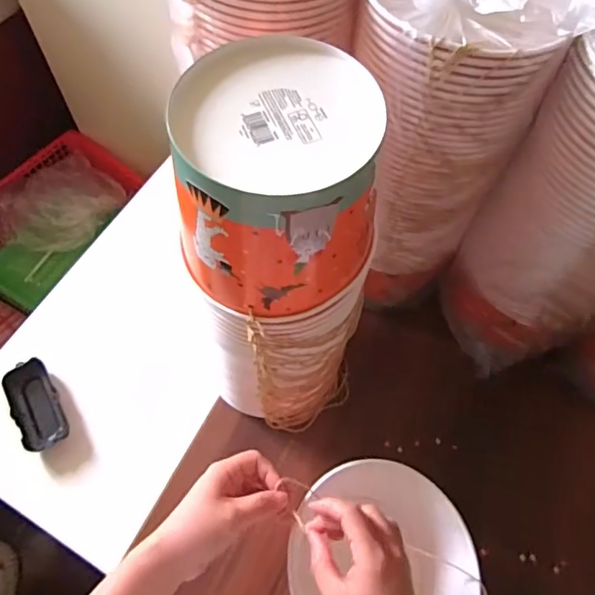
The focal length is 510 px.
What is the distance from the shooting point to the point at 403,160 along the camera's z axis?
43.7 centimetres

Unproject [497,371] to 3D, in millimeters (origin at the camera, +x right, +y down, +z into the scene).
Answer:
(258, 90, 695)

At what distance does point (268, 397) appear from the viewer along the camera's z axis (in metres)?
0.57

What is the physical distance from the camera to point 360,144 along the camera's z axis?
0.946 feet

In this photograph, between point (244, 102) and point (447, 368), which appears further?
point (447, 368)

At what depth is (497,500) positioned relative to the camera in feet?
2.14

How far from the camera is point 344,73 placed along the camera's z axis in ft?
1.04

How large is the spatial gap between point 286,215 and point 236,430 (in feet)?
1.40

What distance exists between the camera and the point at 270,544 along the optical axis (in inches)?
23.92

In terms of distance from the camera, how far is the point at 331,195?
0.28m

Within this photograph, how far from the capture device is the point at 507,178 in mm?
469

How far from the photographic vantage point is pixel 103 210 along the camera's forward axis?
1058 mm

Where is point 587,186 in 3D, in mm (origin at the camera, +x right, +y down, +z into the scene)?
(232, -91, 409)

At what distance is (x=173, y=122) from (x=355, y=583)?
1.139ft

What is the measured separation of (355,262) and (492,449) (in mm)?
404

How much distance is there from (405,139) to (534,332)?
0.32m

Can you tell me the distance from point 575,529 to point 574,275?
32.4 centimetres

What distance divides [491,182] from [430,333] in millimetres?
267

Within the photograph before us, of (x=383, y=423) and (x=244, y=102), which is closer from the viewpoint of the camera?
(x=244, y=102)

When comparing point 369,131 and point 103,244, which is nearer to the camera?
point 369,131

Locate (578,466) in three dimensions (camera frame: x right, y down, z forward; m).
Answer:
(0.334, 0.194, 0.659)

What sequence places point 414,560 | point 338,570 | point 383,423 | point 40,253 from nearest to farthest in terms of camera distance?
point 338,570, point 414,560, point 383,423, point 40,253

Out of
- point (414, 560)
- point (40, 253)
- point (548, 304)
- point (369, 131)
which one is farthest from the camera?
point (40, 253)
